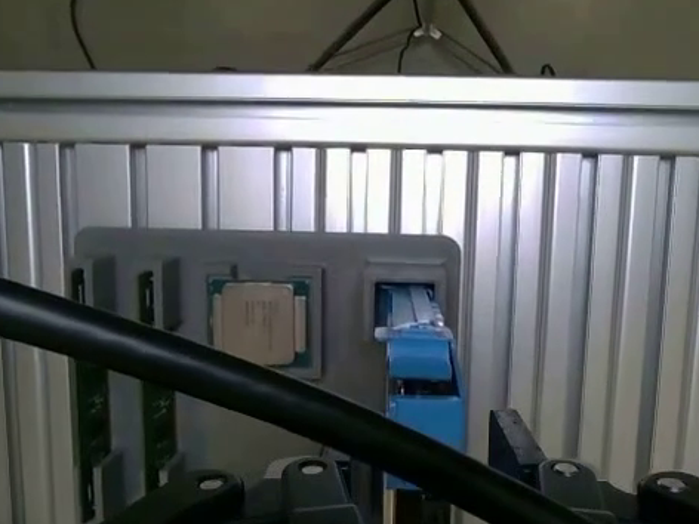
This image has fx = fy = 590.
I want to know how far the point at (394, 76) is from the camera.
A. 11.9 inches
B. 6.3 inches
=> A. 11.9 inches
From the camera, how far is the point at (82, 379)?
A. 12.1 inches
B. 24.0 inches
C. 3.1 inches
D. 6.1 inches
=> A. 12.1 inches
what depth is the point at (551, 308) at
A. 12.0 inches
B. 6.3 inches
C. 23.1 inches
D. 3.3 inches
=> A. 12.0 inches
